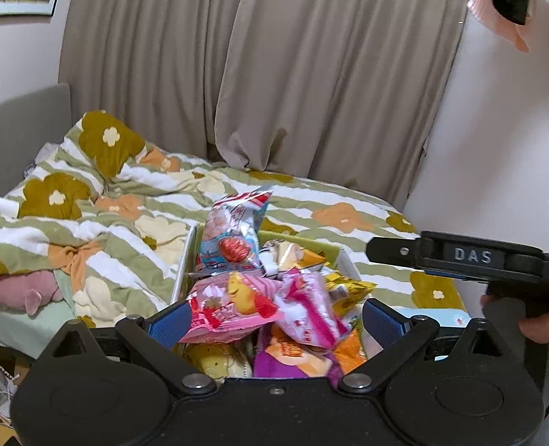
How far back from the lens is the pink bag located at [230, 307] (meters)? About 0.228 m
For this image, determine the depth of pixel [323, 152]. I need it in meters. About 1.510 m
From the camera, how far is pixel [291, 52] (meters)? About 1.124 m
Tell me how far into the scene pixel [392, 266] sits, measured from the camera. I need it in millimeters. About 963 mm
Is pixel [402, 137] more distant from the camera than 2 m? No
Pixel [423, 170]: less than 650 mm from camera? No
